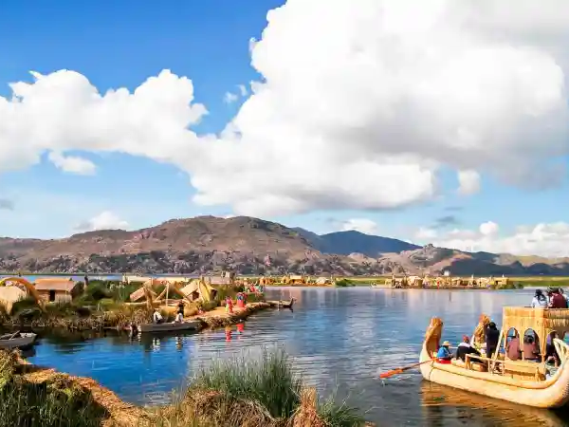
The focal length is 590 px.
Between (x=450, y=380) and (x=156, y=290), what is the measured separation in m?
45.3

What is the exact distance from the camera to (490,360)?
24.4 m

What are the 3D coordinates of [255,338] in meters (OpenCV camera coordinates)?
(-2.14, 9.22, 43.81)

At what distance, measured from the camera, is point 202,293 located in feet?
217

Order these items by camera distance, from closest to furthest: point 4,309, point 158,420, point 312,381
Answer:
1. point 158,420
2. point 312,381
3. point 4,309

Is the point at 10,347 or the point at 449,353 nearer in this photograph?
the point at 449,353

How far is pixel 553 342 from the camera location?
73.9ft

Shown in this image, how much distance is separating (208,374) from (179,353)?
2150 cm

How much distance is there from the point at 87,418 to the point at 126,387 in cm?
1173

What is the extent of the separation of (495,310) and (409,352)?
43.5 m

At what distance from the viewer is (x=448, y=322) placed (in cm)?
6065

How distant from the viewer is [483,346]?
27.7 metres

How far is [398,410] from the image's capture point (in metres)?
22.4

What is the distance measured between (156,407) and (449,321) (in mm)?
51941

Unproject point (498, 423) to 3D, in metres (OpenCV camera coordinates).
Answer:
(7.32, 7.21, 20.48)

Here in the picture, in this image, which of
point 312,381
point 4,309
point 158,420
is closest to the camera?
point 158,420

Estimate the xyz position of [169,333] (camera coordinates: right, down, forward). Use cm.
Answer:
(-871, 908, 4474)

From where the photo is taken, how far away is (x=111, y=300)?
56363mm

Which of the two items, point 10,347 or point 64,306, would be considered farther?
point 64,306

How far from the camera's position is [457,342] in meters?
43.6

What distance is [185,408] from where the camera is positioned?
1250cm

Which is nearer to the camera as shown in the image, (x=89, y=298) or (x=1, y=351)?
(x=1, y=351)

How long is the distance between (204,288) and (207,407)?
180ft
